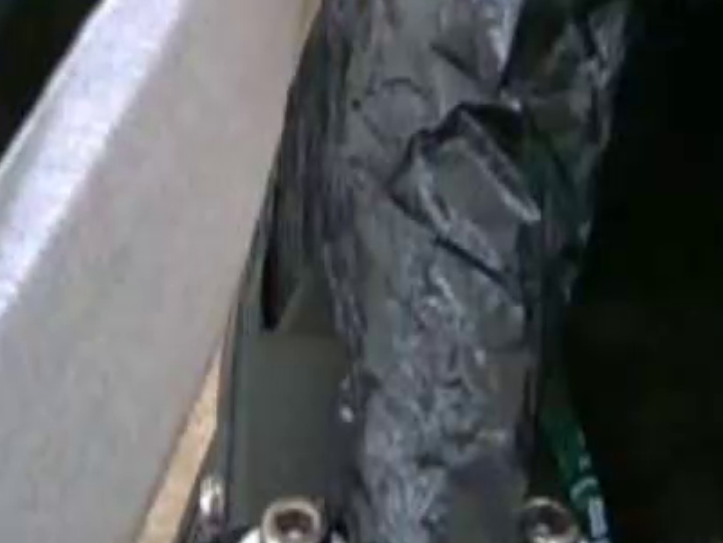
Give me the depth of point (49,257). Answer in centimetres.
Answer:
About 41.3 cm from the camera.
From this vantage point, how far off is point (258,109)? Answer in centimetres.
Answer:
Somewhere near 63.5 cm.
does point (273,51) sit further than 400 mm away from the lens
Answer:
Yes.
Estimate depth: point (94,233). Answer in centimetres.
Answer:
About 44.4 cm.
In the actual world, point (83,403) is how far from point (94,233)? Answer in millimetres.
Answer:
That's roughly 67 mm.
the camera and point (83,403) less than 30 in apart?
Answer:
Yes.
